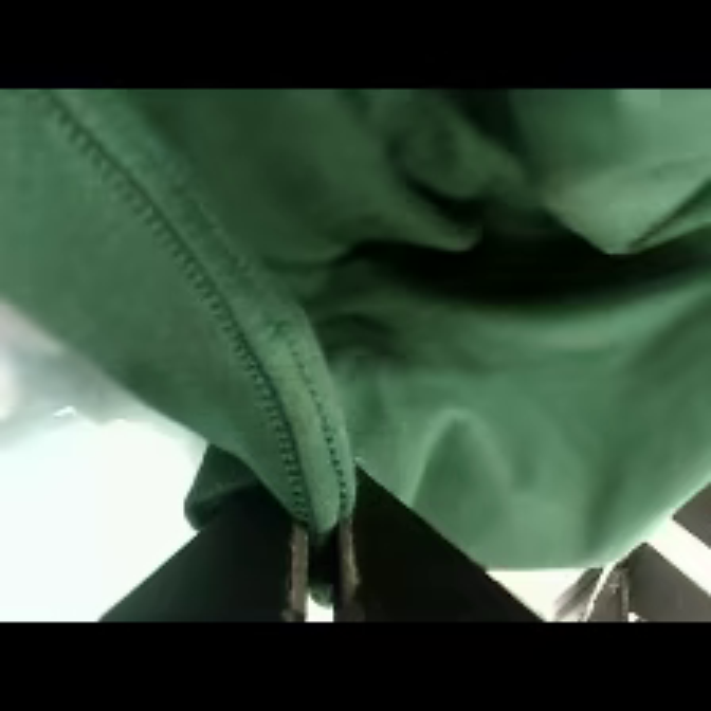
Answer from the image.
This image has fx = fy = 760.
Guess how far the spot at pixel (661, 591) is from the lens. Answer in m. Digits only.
0.512
